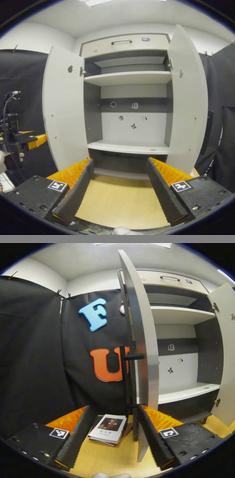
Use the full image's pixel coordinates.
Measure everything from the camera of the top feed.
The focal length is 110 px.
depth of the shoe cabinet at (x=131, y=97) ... 77.9 cm.
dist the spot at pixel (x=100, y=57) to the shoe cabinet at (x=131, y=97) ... 41.1 cm.
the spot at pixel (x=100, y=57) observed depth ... 51.5 cm.
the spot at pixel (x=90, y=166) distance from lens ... 13.3 cm.
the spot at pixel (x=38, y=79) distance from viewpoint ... 83.5 cm.
